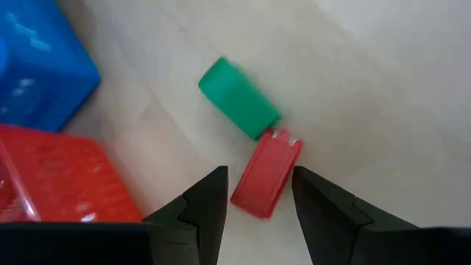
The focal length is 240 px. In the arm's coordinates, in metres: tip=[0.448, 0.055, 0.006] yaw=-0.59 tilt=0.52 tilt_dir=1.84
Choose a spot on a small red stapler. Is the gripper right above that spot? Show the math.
Small red stapler: pixel (266, 174)
Where the gripper would land: (259, 176)
Error right in the image ≈ 0.005 m
Error up in the image ≈ 0.002 m
Image right, in the arm's axes = (cos(yaw), sin(yaw)) = (cos(-0.59), sin(-0.59)) = (0.831, -0.556)
Image up, in the arm's axes = (-sin(yaw), cos(yaw)) = (0.556, 0.831)
Move = error right × image right + error up × image up = 0.005 × (0.831, -0.556) + 0.002 × (0.556, 0.831) = (0.005, -0.001) m
Target = tip + move = (0.448, 0.055) + (0.005, -0.001) = (0.453, 0.054) m
Distance to move = √(0.005² + (-0.001)²) = 0.005 m
Lined up (within 0.02 m)? 0.005 < 0.02, so yes
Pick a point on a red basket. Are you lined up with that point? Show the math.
Red basket: pixel (59, 177)
Where the gripper would land: (259, 176)
Error right in the image ≈ -0.090 m
Error up in the image ≈ -0.002 m
Image right, in the arm's axes = (cos(yaw), sin(yaw)) = (cos(-0.59), sin(-0.59)) = (0.831, -0.556)
Image up, in the arm's axes = (-sin(yaw), cos(yaw)) = (0.556, 0.831)
Move = error right × image right + error up × image up = -0.090 × (0.831, -0.556) + (-0.002) × (0.556, 0.831) = (-0.076, 0.048) m
Target = tip + move = (0.448, 0.055) + (-0.076, 0.048) = (0.372, 0.103) m
Distance to move = √((-0.076)² + 0.048²) = 0.090 m
Lined up (within 0.02 m)? 0.090 ≥ 0.02, so no
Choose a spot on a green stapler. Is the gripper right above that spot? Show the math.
Green stapler: pixel (238, 99)
Where the gripper would land: (259, 176)
Error right in the image ≈ -0.006 m
Error up in the image ≈ 0.034 m
Image right, in the arm's axes = (cos(yaw), sin(yaw)) = (cos(-0.59), sin(-0.59)) = (0.831, -0.556)
Image up, in the arm's axes = (-sin(yaw), cos(yaw)) = (0.556, 0.831)
Move = error right × image right + error up × image up = -0.006 × (0.831, -0.556) + 0.034 × (0.556, 0.831) = (0.014, 0.032) m
Target = tip + move = (0.448, 0.055) + (0.014, 0.032) = (0.462, 0.087) m
Distance to move = √(0.014² + 0.032²) = 0.035 m
Lined up (within 0.02 m)? 0.035 ≥ 0.02, so no
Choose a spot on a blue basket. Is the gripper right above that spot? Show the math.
Blue basket: pixel (37, 66)
Where the gripper would land: (259, 176)
Error right in the image ≈ -0.096 m
Error up in the image ≈ 0.051 m
Image right, in the arm's axes = (cos(yaw), sin(yaw)) = (cos(-0.59), sin(-0.59)) = (0.831, -0.556)
Image up, in the arm's axes = (-sin(yaw), cos(yaw)) = (0.556, 0.831)
Move = error right × image right + error up × image up = -0.096 × (0.831, -0.556) + 0.051 × (0.556, 0.831) = (-0.051, 0.096) m
Target = tip + move = (0.448, 0.055) + (-0.051, 0.096) = (0.397, 0.151) m
Distance to move = √((-0.051)² + 0.096²) = 0.109 m
Lined up (within 0.02 m)? 0.109 ≥ 0.02, so no
